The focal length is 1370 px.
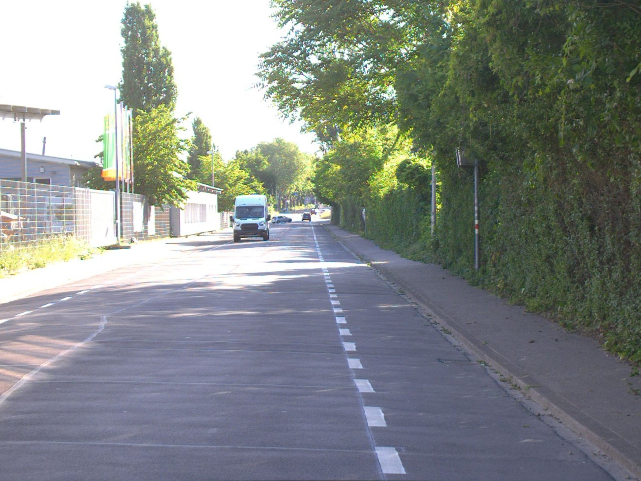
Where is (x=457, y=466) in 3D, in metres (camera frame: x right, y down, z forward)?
(0.82, 1.33, 8.16)

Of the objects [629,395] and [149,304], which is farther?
[149,304]

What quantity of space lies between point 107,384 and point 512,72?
7.14 m

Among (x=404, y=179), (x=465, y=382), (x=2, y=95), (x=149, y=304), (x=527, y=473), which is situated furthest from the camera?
(x=404, y=179)

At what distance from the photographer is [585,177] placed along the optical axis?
17288 millimetres

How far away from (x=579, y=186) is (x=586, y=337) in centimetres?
252

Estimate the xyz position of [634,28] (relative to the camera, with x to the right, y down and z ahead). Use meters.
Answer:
(2.56, -1.71, 11.17)

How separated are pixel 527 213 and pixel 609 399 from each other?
40.6 feet

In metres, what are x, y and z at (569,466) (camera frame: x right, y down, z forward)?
(1.50, 1.35, 8.27)

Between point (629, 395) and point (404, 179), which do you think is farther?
point (404, 179)

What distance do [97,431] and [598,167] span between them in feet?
31.2

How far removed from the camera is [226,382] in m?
11.7

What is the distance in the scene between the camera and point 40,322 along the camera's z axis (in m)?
18.6

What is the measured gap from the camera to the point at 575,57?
39.0 ft

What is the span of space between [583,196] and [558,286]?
130 inches

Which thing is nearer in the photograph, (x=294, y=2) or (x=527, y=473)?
(x=527, y=473)

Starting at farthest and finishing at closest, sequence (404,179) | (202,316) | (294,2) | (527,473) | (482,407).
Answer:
1. (404,179)
2. (294,2)
3. (202,316)
4. (482,407)
5. (527,473)

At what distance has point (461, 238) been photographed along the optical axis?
3624 centimetres

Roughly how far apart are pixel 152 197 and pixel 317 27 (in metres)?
38.2

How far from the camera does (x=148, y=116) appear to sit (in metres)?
73.5

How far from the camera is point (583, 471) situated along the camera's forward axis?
26.8 ft

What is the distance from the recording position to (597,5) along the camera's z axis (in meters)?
11.3

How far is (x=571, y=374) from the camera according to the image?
12.6m
